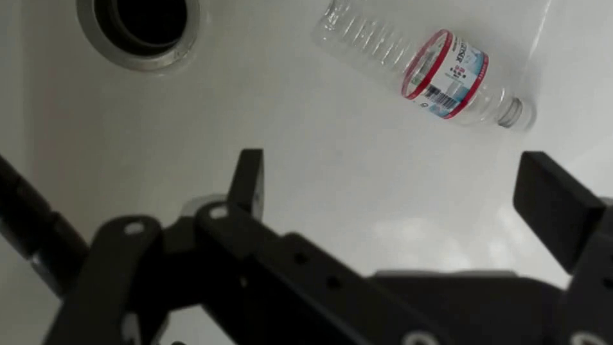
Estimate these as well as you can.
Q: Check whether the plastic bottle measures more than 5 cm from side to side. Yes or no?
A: Yes.
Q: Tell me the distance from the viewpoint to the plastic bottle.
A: Approx. 37.4 cm.
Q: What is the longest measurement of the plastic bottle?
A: Approx. 20.7 cm.
